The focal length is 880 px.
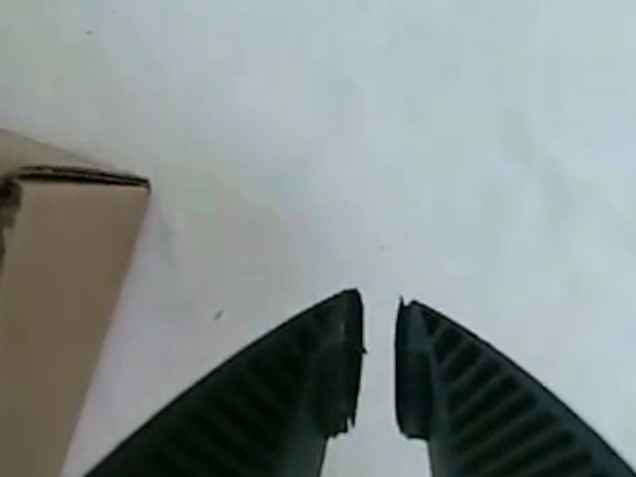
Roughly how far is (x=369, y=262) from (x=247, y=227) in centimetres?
2.5

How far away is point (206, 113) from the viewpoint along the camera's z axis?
17.2 cm

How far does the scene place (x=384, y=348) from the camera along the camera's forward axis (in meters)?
0.167

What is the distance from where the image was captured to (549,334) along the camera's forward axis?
16.3cm

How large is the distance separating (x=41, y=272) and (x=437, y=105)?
7.7 cm

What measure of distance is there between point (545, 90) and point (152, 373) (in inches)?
3.67

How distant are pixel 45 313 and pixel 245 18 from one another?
6.9cm

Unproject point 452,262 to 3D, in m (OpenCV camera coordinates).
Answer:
(0.026, 0.005, 0.165)

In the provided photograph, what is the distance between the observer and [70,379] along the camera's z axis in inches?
6.35

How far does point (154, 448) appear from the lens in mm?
102

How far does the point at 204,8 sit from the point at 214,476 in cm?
10.2

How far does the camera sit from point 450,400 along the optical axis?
0.111 m

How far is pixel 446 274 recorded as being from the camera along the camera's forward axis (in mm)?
166

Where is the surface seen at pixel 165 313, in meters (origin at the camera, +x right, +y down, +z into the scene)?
(-0.029, 0.014, 0.175)

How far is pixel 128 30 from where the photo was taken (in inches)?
6.85

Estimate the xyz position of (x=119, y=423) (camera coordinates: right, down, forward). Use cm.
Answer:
(-3.8, 3.6, 17.7)

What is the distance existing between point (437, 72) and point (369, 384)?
0.061 metres

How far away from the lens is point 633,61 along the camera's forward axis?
0.159m
